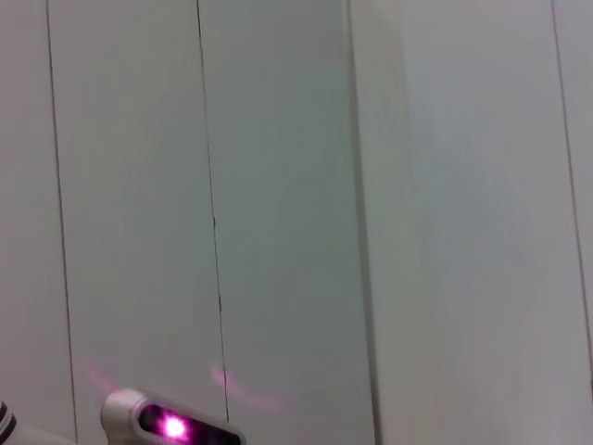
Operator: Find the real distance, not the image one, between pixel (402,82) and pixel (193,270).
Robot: About 0.66 m
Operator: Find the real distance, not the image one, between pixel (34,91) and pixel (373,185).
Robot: About 0.82 m
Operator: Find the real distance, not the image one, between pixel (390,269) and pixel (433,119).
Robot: About 0.38 m
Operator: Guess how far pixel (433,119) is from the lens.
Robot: About 0.92 m
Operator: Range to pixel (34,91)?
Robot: About 1.33 m
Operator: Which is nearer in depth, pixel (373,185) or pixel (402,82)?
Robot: Pixel (402,82)
